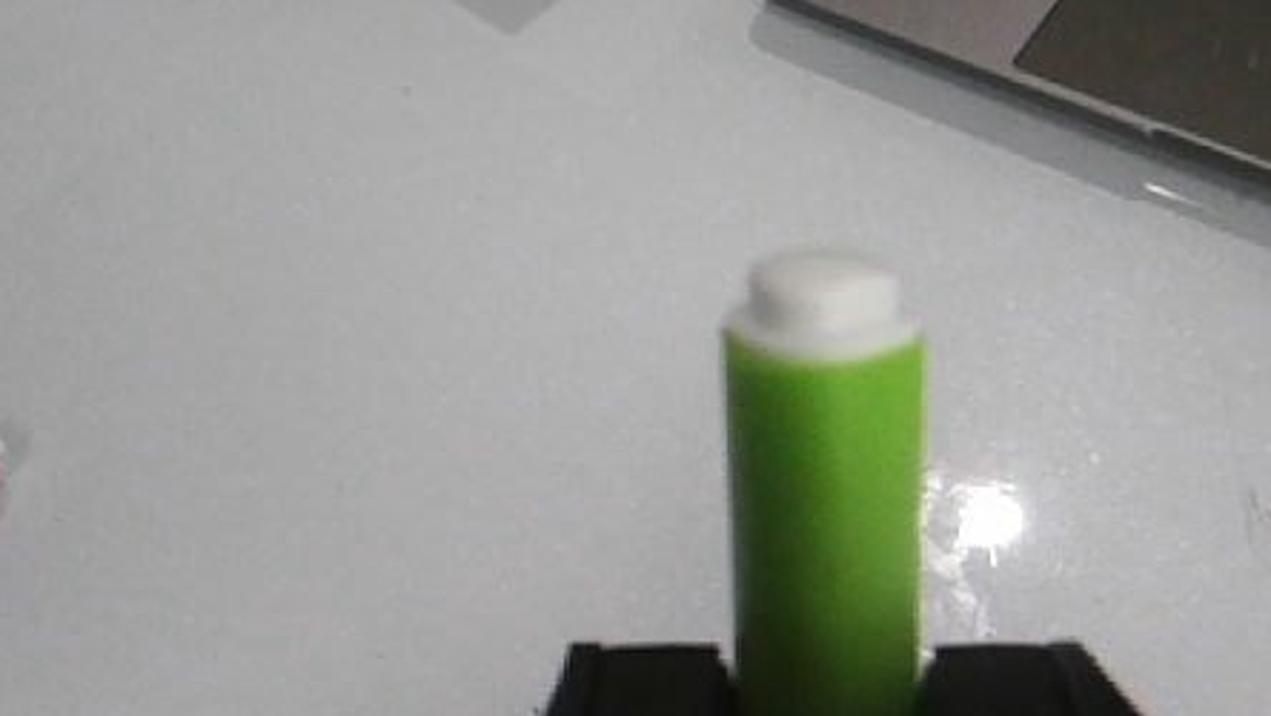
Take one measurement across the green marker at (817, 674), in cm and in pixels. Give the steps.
True size ≈ 1.3 cm
Opposite edges: (739, 674), (917, 674)
Size in pixels = 917 − 739 = 178 px
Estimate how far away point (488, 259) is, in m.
0.360
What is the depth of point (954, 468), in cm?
31.7
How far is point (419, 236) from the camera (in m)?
0.366
